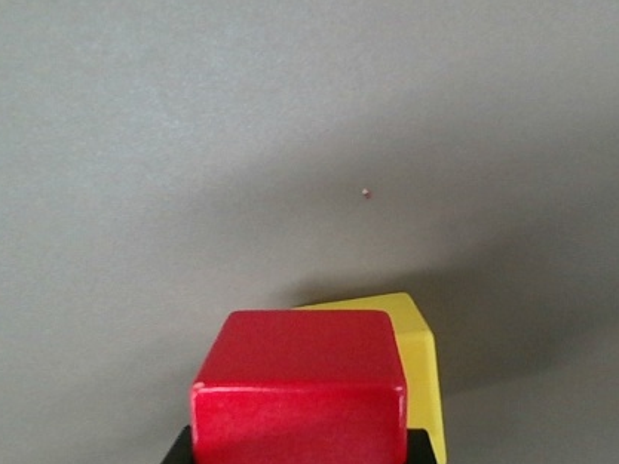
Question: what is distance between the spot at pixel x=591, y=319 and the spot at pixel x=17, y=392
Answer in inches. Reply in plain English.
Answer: Straight-line distance, the spot at pixel x=591, y=319 to the spot at pixel x=17, y=392: 9.3 inches.

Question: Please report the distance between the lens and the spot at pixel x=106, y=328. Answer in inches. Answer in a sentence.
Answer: From where the picture was taken, the spot at pixel x=106, y=328 is about 9.1 inches away.

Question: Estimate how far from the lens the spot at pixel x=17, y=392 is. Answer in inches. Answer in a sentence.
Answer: The camera sees the spot at pixel x=17, y=392 at a depth of 9.3 inches.

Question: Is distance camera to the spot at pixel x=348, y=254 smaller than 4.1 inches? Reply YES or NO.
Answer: NO

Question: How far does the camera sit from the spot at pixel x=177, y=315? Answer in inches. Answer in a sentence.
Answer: Along the camera's viewing axis, the spot at pixel x=177, y=315 is 9.1 inches out.

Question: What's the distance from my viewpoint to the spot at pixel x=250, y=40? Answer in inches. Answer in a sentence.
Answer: Measured from the camera, the spot at pixel x=250, y=40 is 8.4 inches away.

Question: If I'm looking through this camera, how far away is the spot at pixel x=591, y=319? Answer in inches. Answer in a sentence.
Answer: The depth at the spot at pixel x=591, y=319 is 9.2 inches.

